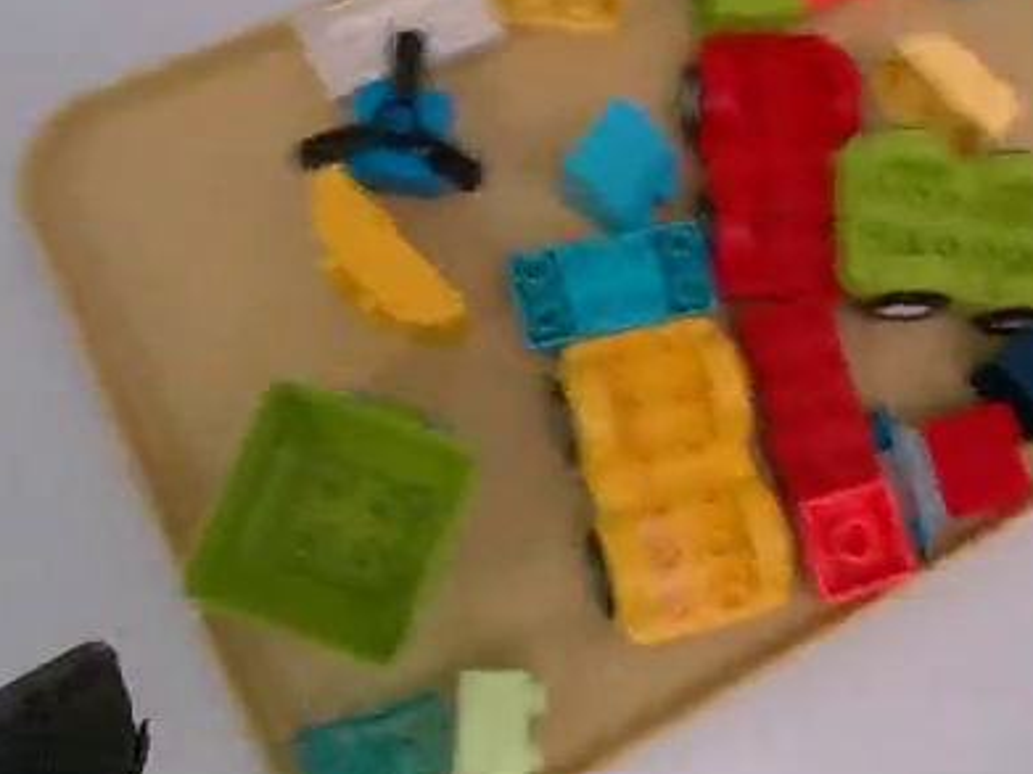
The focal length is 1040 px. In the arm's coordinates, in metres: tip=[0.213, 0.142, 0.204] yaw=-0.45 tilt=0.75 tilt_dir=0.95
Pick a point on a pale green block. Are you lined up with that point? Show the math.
Pale green block: at (498, 703)
Spot straight below the gripper: (516, 638)
Gap right in the image ≈ -0.006 m
Gap up in the image ≈ -0.017 m
Image right, in the arm's axes = (cos(yaw), sin(yaw)) = (cos(-0.45), sin(-0.45)) = (0.900, -0.435)
Image up, in the arm's axes = (-sin(yaw), cos(yaw)) = (0.435, 0.900)
Move = gap right · image right + gap up · image up = -0.006 · (0.900, -0.435) + (-0.017) · (0.435, 0.900) = (-0.013, -0.013) m
Target = tip + move = (0.213, 0.142) + (-0.013, -0.013) = (0.200, 0.129) m
Length of the move = √((-0.013)² + (-0.013)²) = 0.018 m
Lined up (within 0.02 m)? 0.018 < 0.02, so yes
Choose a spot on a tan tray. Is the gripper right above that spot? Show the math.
Tan tray: at (159, 186)
Spot straight below the gripper: (516, 638)
Gap right in the image ≈ -0.122 m
Gap up in the image ≈ 0.144 m
Image right, in the arm's axes = (cos(yaw), sin(yaw)) = (cos(-0.45), sin(-0.45)) = (0.900, -0.435)
Image up, in the arm's axes = (-sin(yaw), cos(yaw)) = (0.435, 0.900)
Move = gap right · image right + gap up · image up = -0.122 · (0.900, -0.435) + 0.144 · (0.435, 0.900) = (-0.047, 0.183) m
Target = tip + move = (0.213, 0.142) + (-0.047, 0.183) = (0.166, 0.325) m
Length of the move = √((-0.047)² + 0.183²) = 0.189 m
Lined up (within 0.02 m)? 0.189 ≥ 0.02, so no
